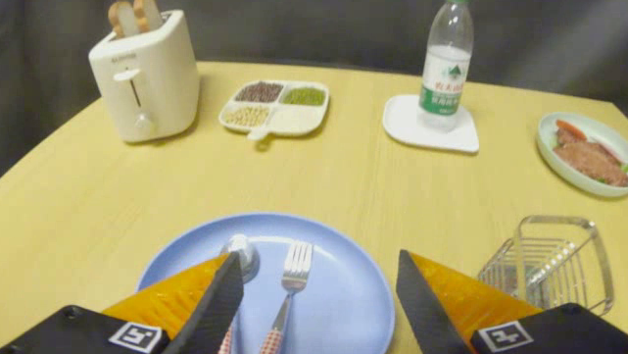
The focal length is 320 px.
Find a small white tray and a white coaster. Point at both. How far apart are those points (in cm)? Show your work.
Small white tray: at (294, 121), depth ≈ 47.0 cm
White coaster: at (459, 140), depth ≈ 44.0 cm
Difference across the image ≈ 24.3 cm
Depth difference = 47.0 − 44.0 = 3.0 cm
Distance = √(difference across the image² + depth difference²) = √(24.3² + 3.0²) = 24.5 cm
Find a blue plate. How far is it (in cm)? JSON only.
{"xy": [342, 317], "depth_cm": 21.9}
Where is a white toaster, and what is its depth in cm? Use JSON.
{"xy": [146, 72], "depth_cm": 37.7}
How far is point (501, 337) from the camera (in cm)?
6.0
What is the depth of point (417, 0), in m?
0.595
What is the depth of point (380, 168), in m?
0.398
